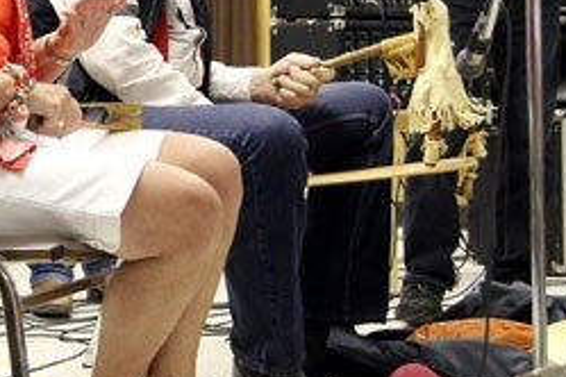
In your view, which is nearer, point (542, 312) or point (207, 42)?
point (542, 312)

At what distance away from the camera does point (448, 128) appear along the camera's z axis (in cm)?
257

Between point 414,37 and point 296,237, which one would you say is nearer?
point 296,237

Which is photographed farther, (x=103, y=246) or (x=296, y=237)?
(x=296, y=237)

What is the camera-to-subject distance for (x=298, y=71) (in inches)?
93.4

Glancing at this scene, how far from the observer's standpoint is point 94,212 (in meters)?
1.70

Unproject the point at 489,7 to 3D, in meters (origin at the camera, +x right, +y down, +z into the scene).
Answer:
(0.29, -0.26, 2.08)

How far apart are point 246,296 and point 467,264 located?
7.22ft

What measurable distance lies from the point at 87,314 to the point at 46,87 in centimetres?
183

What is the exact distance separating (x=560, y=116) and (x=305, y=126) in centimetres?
179

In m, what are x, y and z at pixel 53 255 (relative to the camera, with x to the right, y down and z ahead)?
(-0.27, 0.08, 1.77)

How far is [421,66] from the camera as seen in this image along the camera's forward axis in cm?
260

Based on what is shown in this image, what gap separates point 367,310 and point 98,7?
3.12ft

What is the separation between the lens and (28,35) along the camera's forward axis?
196cm

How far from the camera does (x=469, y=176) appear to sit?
9.00ft

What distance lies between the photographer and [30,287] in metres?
3.77

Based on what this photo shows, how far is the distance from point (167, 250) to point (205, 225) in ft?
0.18

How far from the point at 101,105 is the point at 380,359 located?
0.74m

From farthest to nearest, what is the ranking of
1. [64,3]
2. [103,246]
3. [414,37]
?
[414,37]
[64,3]
[103,246]

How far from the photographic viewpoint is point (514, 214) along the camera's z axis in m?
3.25

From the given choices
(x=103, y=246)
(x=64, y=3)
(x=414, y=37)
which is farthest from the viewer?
(x=414, y=37)

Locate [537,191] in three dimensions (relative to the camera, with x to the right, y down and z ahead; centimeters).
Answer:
(35, 0, 200)

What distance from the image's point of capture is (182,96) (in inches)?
88.1
